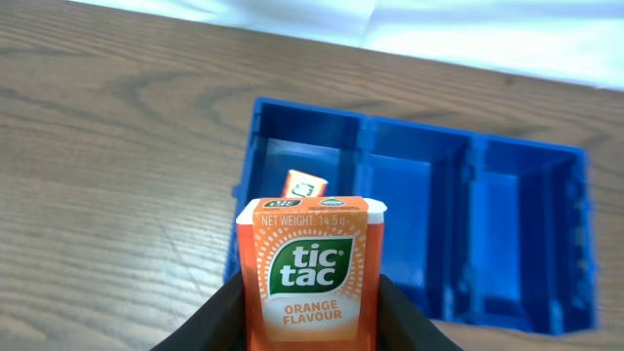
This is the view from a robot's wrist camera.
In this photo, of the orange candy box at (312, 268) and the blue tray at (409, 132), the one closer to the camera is the orange candy box.
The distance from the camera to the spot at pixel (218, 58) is 36.8 centimetres.
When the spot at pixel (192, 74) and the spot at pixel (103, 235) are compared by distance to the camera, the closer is the spot at pixel (103, 235).
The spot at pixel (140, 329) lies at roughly 29.6 centimetres from the camera.
